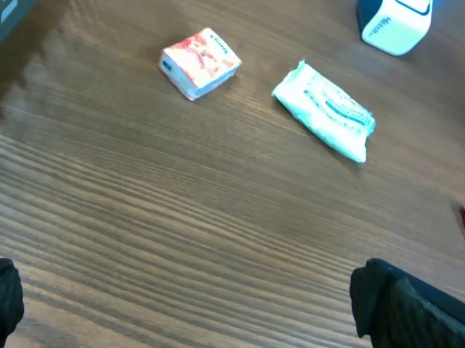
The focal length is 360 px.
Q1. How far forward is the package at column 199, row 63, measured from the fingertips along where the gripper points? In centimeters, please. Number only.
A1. 28.3

